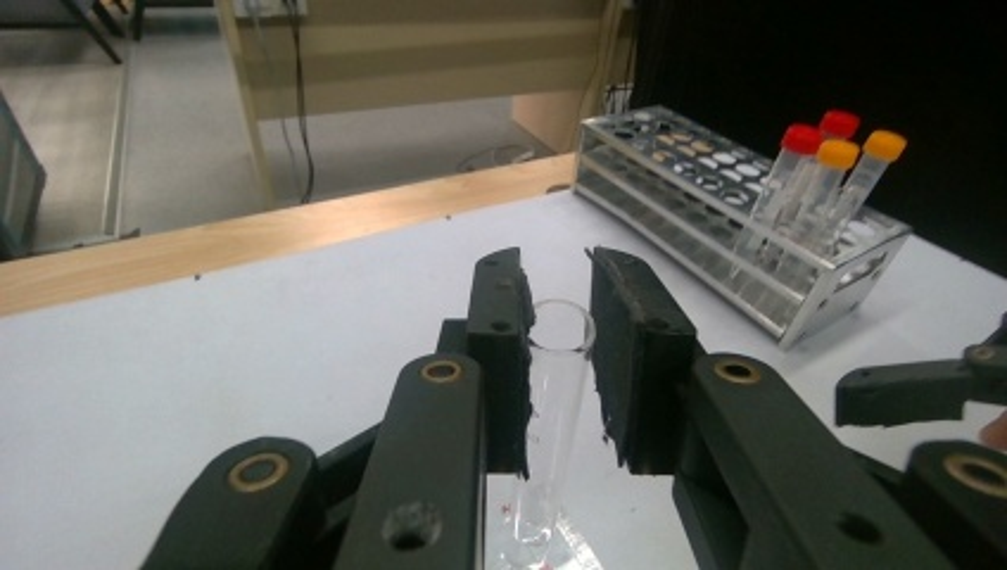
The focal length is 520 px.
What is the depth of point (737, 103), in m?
1.27
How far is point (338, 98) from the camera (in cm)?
146.9
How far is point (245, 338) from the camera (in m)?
0.33
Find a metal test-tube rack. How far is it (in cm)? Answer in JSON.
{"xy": [666, 174], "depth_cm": 39.9}
